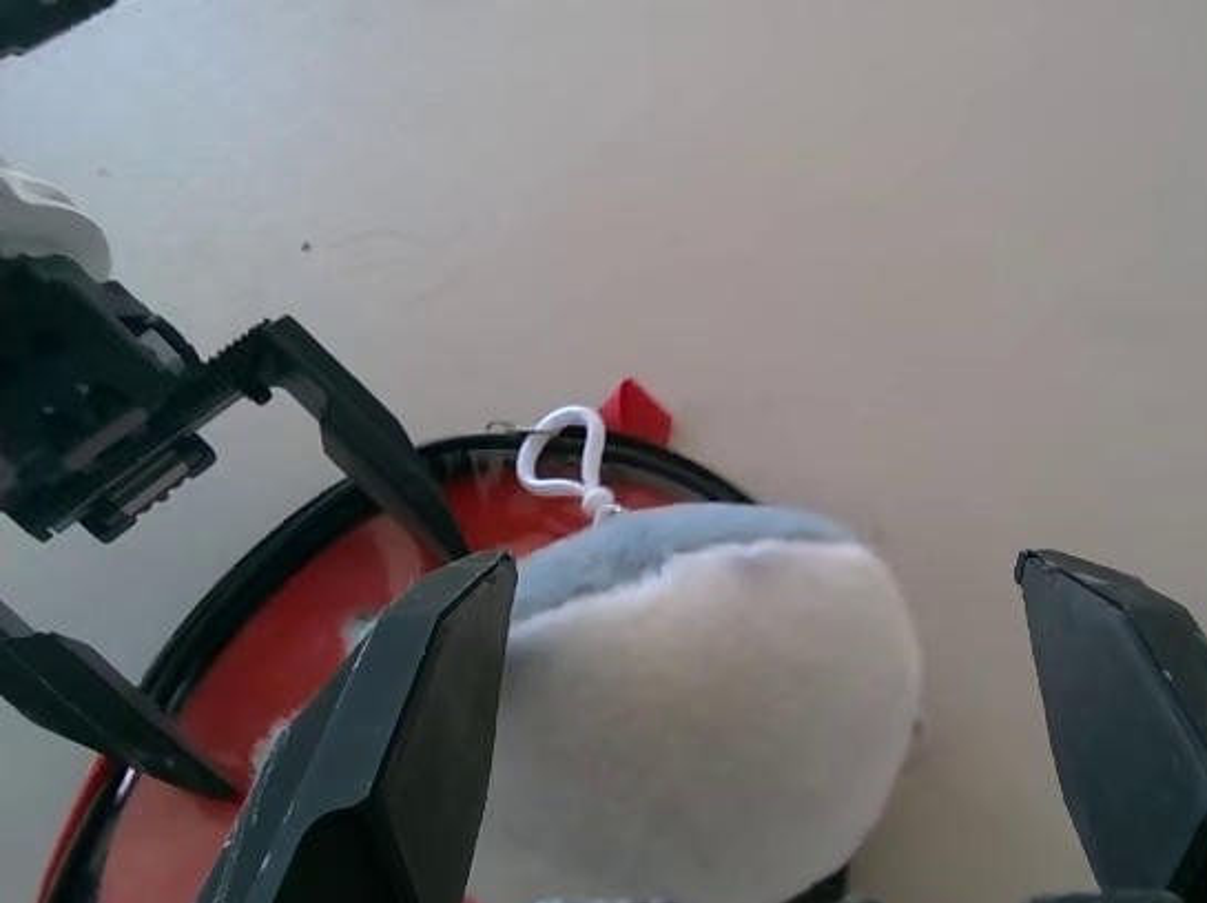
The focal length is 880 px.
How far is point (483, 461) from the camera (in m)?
0.26
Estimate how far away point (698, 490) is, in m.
0.25
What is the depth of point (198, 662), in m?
0.24
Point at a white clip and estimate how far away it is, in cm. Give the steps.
Pixel: (599, 499)
Endpoints: (519, 476), (602, 460)
Apparent size = sqrt((602 - 519)^2 + (476 - 460)^2) = 85 px
True size ≈ 2.5 cm
Depth = focal length * true size / apparent size = 880 * 2.5 / 85 = 25.9 cm
